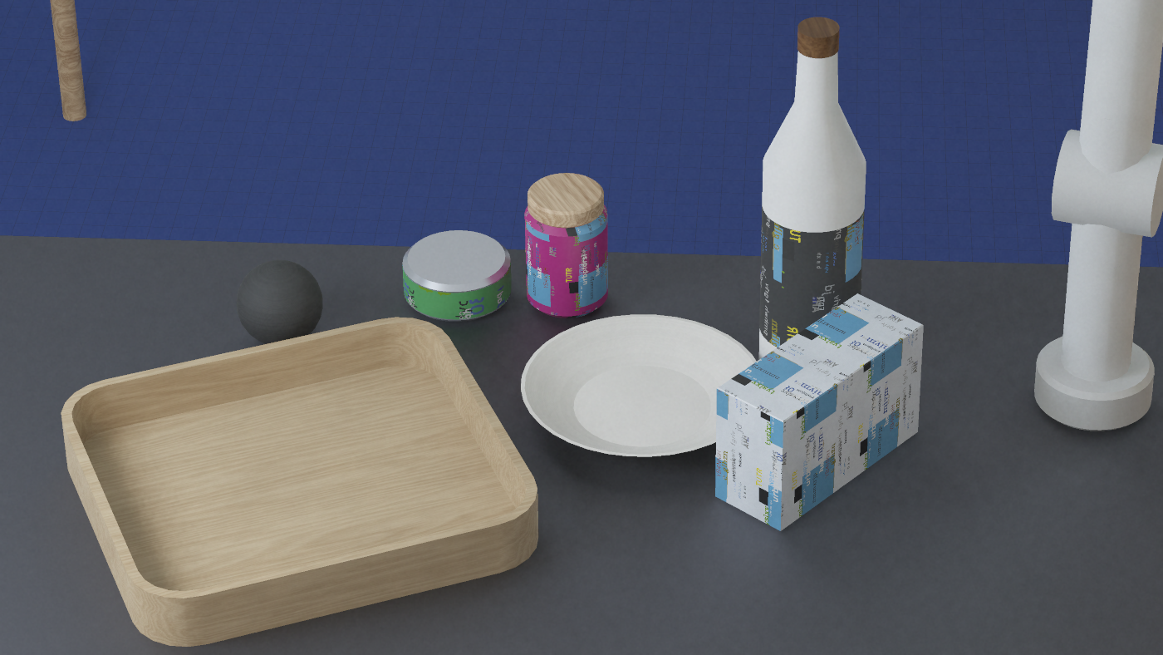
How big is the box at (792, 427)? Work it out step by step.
Actual span ≈ 18.8 cm
Endpoints: (715, 483), (922, 334)
Span in pixels = √((922 - 715)² + (483 - 334)²) = 255 px
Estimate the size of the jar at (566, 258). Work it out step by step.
Actual span ≈ 11.3 cm
Endpoints: (566, 173), (566, 317)
Span in pixels = 317 - 173 = 144 px
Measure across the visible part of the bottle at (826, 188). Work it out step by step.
Actual span ≈ 7.4 cm
Endpoints: (763, 187), (864, 189)
Span in pixels = √((864 - 763)² + (189 - 187)²) = 101 px
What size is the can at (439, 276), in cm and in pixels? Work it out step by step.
Actual span ≈ 8.4 cm
Endpoints: (402, 278), (510, 273)
Span in pixels = √((510 - 402)² + (278 - 273)²) = 108 px
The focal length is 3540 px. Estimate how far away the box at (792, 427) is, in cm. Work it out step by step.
Distance = focal length × actual span / span in pixels = 3540 × 18.8 / 255 = 261.0 cm
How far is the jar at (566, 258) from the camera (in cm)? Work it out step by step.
Distance = focal length × actual span / span in pixels = 3540 × 11.3 / 144 = 277.8 cm
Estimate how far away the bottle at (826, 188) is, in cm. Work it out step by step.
Distance = focal length × actual span / span in pixels = 3540 × 7.4 / 101 = 259.4 cm
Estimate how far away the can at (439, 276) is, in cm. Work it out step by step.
Distance = focal length × actual span / span in pixels = 3540 × 8.4 / 108 = 275.3 cm
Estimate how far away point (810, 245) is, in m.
2.604
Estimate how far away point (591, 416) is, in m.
2.660
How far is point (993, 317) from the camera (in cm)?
276.8
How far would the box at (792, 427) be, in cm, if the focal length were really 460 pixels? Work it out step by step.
Distance = focal length × actual span / span in pixels = 460 × 18.8 / 255 = 33.9 cm
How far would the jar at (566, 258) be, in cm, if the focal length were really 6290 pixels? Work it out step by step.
Distance = focal length × actual span / span in pixels = 6290 × 11.3 / 144 = 493.6 cm
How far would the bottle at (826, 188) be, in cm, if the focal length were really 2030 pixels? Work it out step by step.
Distance = focal length × actual span / span in pixels = 2030 × 7.4 / 101 = 148.7 cm
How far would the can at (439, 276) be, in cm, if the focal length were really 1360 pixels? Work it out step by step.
Distance = focal length × actual span / span in pixels = 1360 × 8.4 / 108 = 105.8 cm
